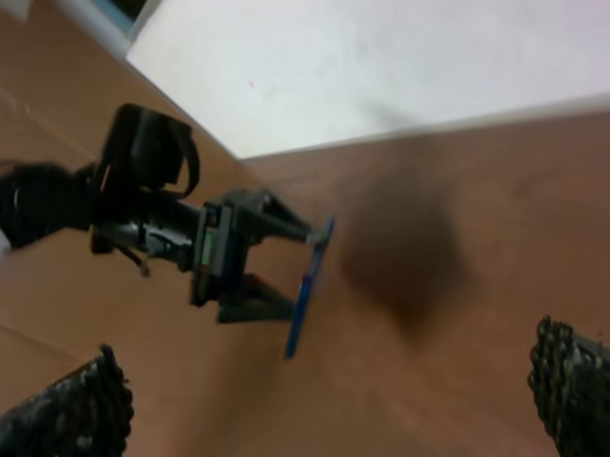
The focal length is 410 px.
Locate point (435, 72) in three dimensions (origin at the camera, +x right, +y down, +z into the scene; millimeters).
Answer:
(151, -180, 470)

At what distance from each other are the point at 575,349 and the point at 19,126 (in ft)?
3.396

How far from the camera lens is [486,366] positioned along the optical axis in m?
0.313

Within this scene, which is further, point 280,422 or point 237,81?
point 237,81

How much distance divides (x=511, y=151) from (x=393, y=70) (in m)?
0.174

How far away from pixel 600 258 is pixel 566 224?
0.044m

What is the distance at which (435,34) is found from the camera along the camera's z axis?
0.428m

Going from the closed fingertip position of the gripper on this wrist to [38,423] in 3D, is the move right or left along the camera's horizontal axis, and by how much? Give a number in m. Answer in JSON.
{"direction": "left", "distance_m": 0.047}

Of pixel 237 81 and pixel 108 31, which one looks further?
pixel 108 31

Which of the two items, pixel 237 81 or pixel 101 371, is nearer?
pixel 101 371

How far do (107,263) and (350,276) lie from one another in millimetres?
688

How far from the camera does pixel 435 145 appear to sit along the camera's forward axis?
530mm

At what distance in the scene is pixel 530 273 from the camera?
33.2 cm

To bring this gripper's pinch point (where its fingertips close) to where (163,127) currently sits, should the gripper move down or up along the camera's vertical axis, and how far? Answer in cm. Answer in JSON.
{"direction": "up", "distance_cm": 12.3}

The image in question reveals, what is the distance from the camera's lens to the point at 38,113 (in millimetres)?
869

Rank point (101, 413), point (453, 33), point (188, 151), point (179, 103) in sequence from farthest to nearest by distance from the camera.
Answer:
1. point (179, 103)
2. point (453, 33)
3. point (188, 151)
4. point (101, 413)

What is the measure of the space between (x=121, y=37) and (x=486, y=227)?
0.872 meters

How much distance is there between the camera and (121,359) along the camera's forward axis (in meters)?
0.836

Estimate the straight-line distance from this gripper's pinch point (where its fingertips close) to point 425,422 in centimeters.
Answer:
27.1

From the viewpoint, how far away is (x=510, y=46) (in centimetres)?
39.1

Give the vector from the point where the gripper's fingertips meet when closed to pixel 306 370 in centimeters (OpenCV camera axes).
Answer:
(0.0, 12.0, 35.4)

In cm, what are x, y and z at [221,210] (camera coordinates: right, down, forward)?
(-6.7, -1.5, 33.5)

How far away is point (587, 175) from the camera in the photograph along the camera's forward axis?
0.348m

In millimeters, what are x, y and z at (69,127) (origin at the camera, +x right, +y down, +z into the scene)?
(-508, -218, 896)

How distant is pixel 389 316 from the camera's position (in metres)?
0.411

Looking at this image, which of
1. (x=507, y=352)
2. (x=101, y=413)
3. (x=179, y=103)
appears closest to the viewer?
(x=101, y=413)

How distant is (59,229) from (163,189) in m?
0.092
